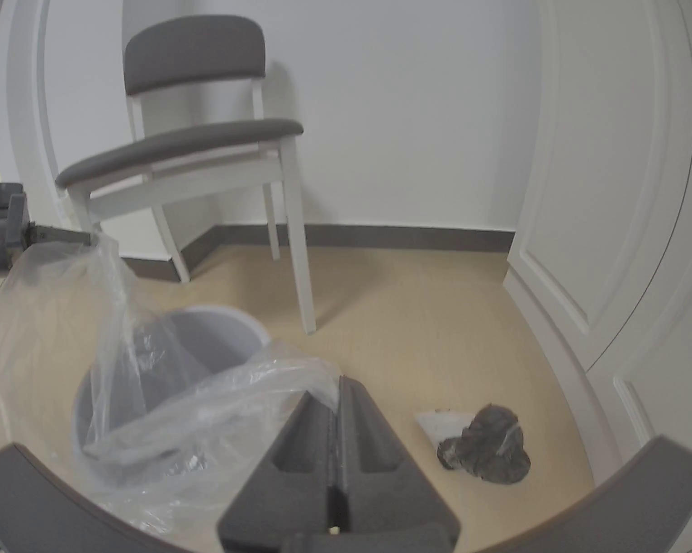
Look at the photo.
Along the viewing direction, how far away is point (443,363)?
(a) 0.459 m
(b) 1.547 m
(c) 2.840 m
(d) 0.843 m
a
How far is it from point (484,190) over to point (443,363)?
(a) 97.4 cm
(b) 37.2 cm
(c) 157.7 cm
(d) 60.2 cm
d
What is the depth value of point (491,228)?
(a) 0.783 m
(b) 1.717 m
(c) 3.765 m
a
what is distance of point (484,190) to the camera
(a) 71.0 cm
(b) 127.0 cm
a
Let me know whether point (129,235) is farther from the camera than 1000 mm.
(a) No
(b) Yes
a
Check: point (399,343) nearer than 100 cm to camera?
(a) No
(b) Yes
b
